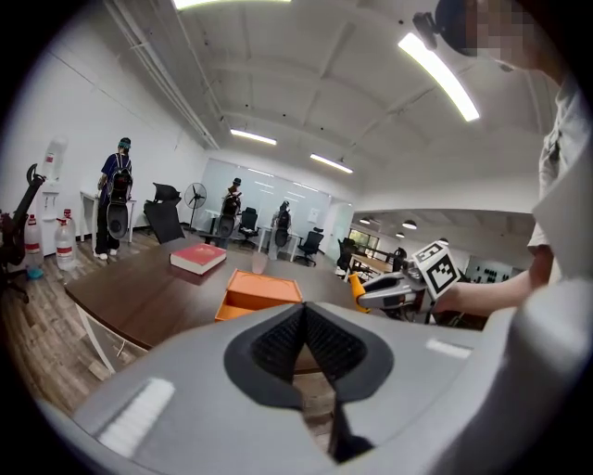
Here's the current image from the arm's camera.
less depth (point (x=206, y=229) vs point (x=291, y=265)) = Point (x=291, y=265)
farther from camera (point (x=294, y=263) vs point (x=366, y=261)) = Point (x=294, y=263)
point (x=408, y=187) depth = 2.85 m
farther from lens, point (x=372, y=126) or point (x=383, y=190) = Point (x=383, y=190)
